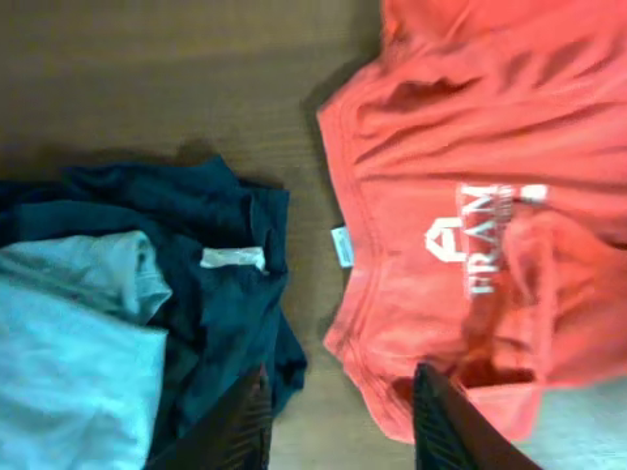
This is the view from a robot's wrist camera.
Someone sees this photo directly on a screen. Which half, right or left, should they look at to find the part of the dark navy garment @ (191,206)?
Left
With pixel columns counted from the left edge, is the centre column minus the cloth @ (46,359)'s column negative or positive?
Positive
